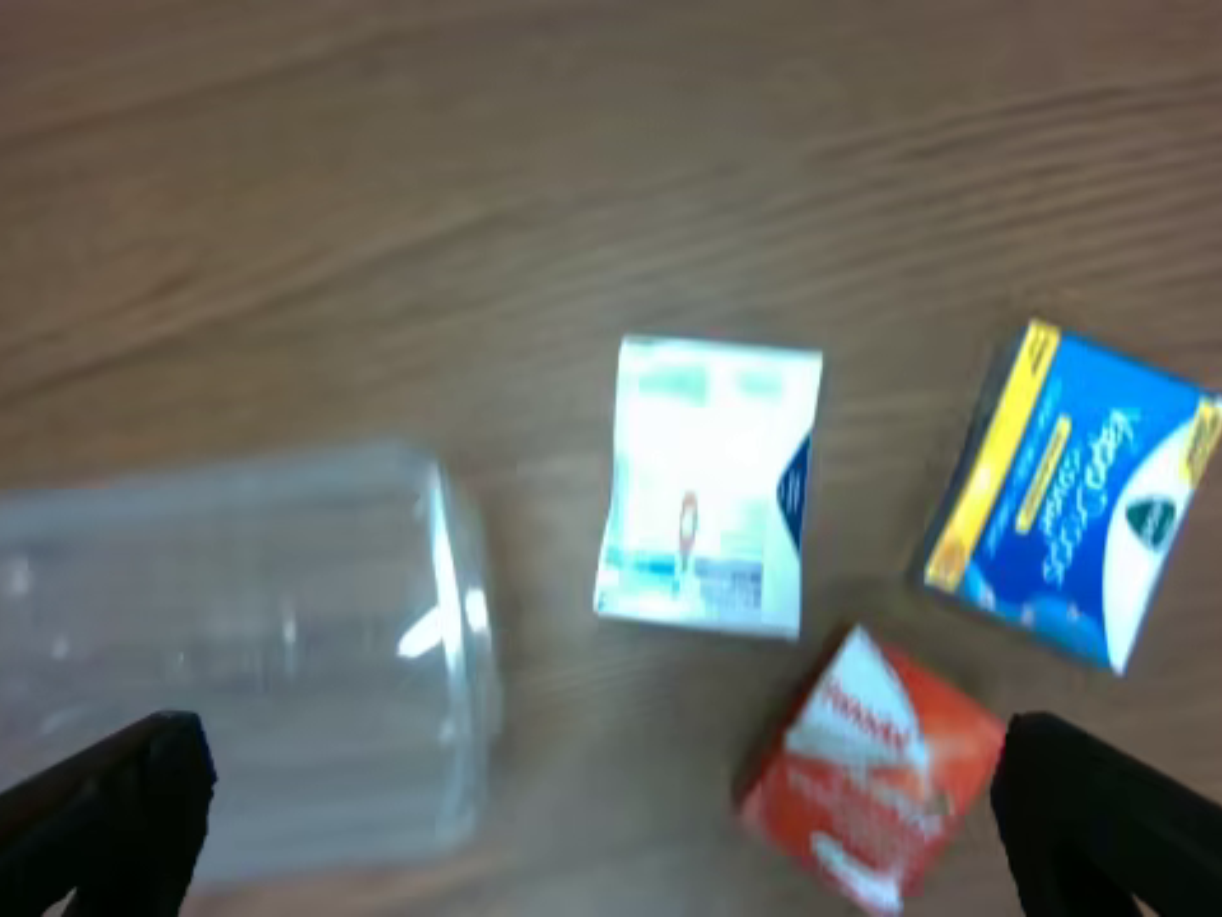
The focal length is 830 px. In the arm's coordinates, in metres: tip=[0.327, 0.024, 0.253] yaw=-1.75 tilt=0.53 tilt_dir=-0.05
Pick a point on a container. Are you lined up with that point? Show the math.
Container: at (250, 594)
Going straight down, the gripper lands at: (636, 600)
Gap right in the image ≈ -0.176 m
Gap up in the image ≈ -0.003 m
Image right, in the arm's axes = (cos(yaw), sin(yaw)) = (cos(-1.75), sin(-1.75)) = (-0.178, -0.984)
Image up, in the arm's axes = (-sin(yaw), cos(yaw)) = (0.984, -0.178)
Move = gap right × image right + gap up × image up = -0.176 × (-0.178, -0.984) + (-0.003) × (0.984, -0.178) = (0.028, 0.174) m
Target = tip + move = (0.327, 0.024) + (0.028, 0.174) = (0.355, 0.198) m
Distance to move = √(0.028² + 0.174²) = 0.176 m
Lined up (within 0.02 m)? 0.176 ≥ 0.02, so no
